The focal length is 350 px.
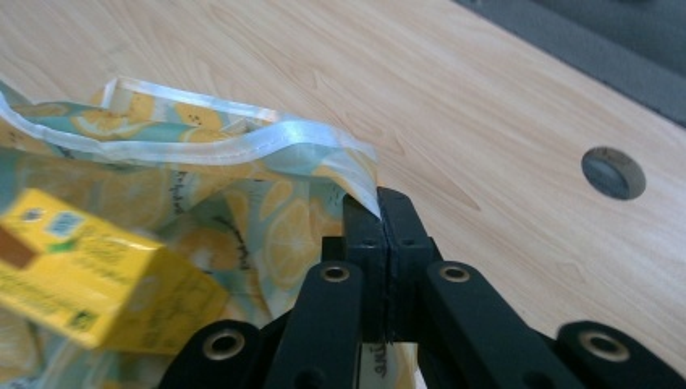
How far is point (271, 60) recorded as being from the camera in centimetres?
32.2

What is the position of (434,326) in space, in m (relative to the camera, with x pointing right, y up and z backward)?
(0.018, -0.025, -0.067)

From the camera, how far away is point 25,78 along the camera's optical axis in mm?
306

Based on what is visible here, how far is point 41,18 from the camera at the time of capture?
0.341 metres

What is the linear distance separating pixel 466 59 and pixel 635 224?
192mm

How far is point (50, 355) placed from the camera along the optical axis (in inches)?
7.81

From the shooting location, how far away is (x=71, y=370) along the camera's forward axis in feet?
0.643

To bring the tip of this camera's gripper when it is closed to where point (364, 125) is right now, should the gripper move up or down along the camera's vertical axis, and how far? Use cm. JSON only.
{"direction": "up", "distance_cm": 6.3}

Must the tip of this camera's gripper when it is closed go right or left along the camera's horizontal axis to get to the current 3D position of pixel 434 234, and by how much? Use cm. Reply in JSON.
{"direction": "right", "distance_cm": 5.7}

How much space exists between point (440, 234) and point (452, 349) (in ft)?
0.658

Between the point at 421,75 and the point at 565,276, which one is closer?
the point at 565,276

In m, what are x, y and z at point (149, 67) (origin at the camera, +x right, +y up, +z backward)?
(-0.174, 0.115, -0.316)

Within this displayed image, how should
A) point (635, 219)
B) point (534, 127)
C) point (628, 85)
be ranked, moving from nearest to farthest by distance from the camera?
point (635, 219)
point (534, 127)
point (628, 85)

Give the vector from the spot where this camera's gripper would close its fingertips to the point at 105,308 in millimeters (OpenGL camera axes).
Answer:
(-92, -34, -11)

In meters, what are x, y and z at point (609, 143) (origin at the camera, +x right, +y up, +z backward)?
(0.221, 0.042, -0.289)

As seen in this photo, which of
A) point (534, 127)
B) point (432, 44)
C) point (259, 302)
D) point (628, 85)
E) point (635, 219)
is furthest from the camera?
point (628, 85)

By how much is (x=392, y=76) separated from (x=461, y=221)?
145 millimetres

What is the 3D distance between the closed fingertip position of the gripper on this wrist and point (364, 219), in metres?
0.021

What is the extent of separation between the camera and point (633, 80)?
106.7 cm

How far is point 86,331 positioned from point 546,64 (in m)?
0.386

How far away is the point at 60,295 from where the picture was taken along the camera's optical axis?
12.3 cm

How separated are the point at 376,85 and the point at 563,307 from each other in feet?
0.728

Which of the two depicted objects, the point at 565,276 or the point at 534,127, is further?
the point at 534,127

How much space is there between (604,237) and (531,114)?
0.375 ft

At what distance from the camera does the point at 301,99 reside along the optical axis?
30.2 centimetres

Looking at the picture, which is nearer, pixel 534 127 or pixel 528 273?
pixel 528 273

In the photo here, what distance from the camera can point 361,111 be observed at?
29.8 centimetres
